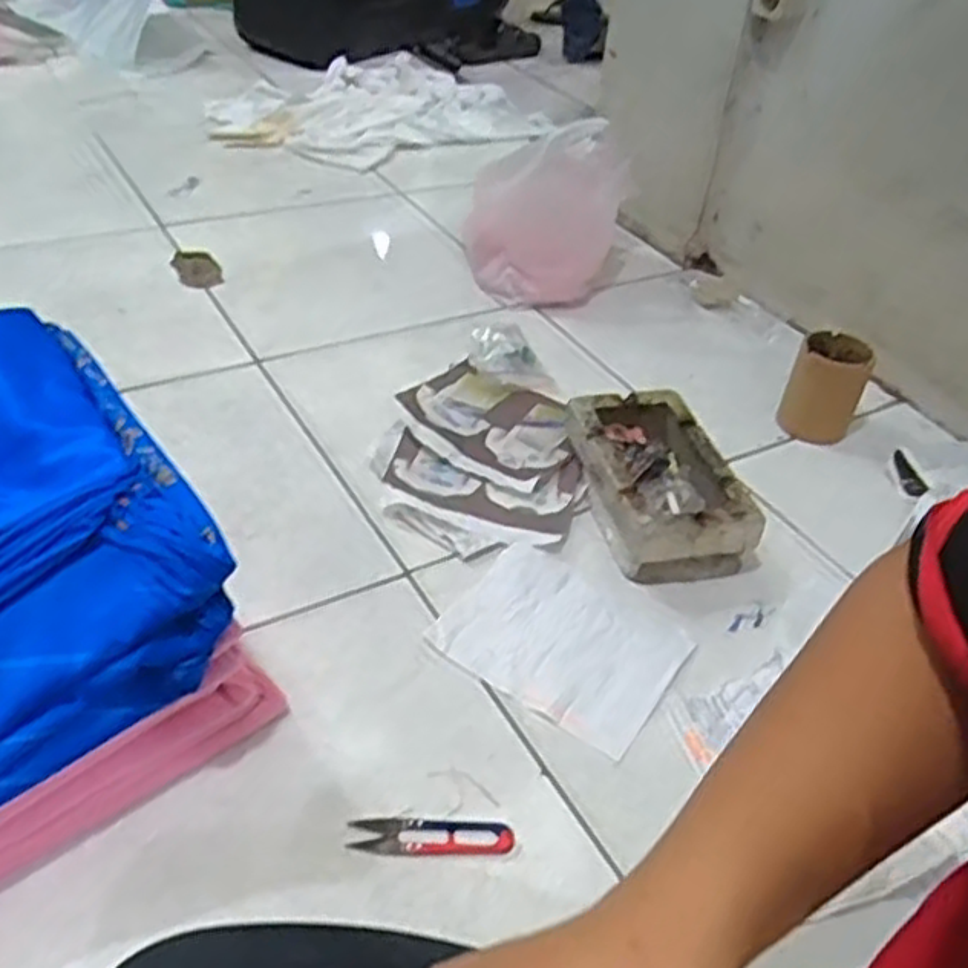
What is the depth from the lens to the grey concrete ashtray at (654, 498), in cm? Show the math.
Edges: (591, 510), (763, 510)
Physical size across the line of sight ≈ 17.7 cm
Apparent size = 763 - 591 = 172 px
Focal length ≈ 930 px
Depth = focal length * physical size / apparent size = 930 * 17.7 / 172 = 95.7 cm
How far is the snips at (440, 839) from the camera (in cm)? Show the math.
Edges: (349, 843), (515, 842)
Physical size across the line of sight ≈ 12.0 cm
Apparent size = sqrt((515 - 349)^2 + (843 - 842)^2) = 166 px
Depth = focal length * physical size / apparent size = 930 * 12.0 / 166 = 67.2 cm
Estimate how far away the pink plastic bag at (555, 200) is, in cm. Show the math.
Edges: (570, 123), (568, 304)
Physical size across the line of sight ≈ 24.0 cm
Apparent size = sqrt((570 - 568)^2 + (304 - 123)^2) = 181 px
Depth = focal length * physical size / apparent size = 930 * 24.0 / 181 = 123.3 cm
